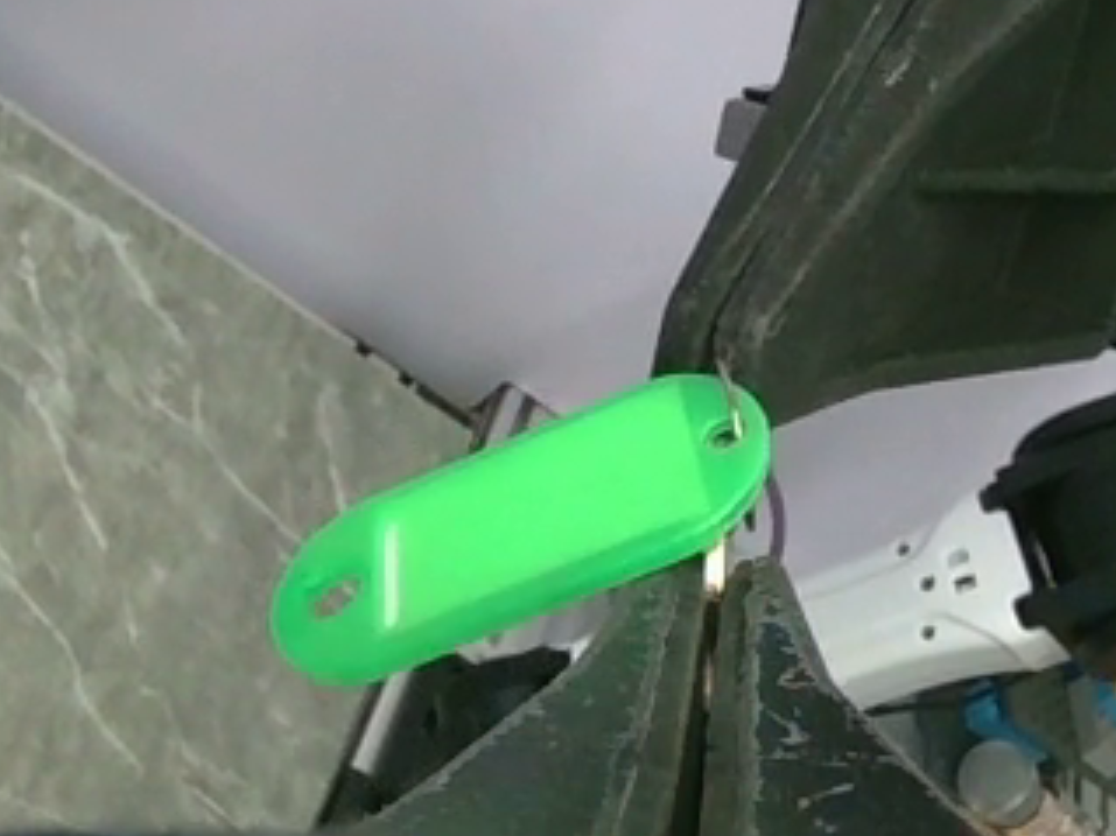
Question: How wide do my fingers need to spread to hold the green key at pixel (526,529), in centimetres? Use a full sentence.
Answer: Edge to edge, the green key at pixel (526,529) spans 1.6 centimetres.

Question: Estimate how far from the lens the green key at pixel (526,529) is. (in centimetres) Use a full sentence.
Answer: Seen from the camera, the green key at pixel (526,529) lies at a depth of 13.4 centimetres.

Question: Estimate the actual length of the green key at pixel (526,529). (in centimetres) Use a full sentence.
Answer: At full length, the green key at pixel (526,529) measures close to 4.9 centimetres.

